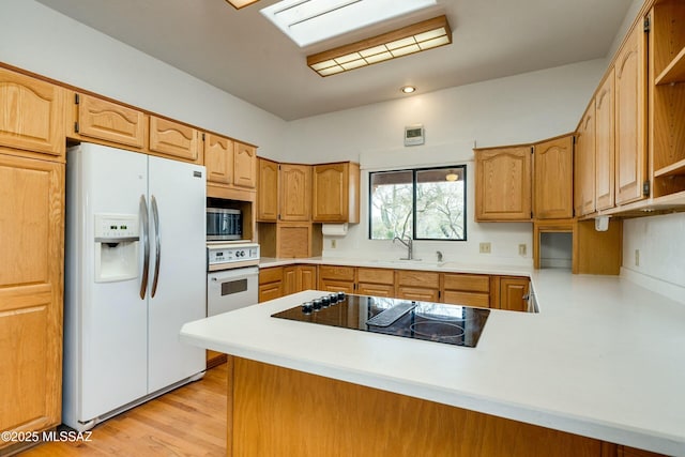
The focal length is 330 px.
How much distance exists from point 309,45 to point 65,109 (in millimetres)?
1801

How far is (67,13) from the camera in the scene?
2396 millimetres

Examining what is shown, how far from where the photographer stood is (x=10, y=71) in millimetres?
1740

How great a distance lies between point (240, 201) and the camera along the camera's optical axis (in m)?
3.59

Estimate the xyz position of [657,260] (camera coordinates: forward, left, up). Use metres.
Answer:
(1.92, -1.84, -0.19)

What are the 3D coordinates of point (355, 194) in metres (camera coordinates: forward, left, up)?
(4.19, -0.17, 0.44)

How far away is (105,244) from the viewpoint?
7.04ft

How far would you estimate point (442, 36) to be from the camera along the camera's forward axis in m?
2.56

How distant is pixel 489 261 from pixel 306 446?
9.64 feet

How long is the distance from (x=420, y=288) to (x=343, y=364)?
99.7 inches

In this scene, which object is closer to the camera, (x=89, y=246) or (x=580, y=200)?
(x=89, y=246)

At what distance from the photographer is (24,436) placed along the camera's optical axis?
1802 millimetres

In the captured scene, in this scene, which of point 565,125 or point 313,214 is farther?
point 313,214

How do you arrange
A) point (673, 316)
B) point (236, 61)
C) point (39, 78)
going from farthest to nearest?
point (236, 61), point (39, 78), point (673, 316)

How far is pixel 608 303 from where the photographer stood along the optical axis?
1660 millimetres

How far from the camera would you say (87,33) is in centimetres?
255

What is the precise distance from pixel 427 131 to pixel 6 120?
3.52 metres

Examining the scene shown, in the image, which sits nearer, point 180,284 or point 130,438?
point 130,438

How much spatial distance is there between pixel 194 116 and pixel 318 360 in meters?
3.30

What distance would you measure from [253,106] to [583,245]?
385cm

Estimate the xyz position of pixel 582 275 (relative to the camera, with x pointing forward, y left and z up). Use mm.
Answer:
(2656, -1938, -380)

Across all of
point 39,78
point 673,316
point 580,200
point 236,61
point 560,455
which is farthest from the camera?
point 236,61

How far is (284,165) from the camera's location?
4141 millimetres
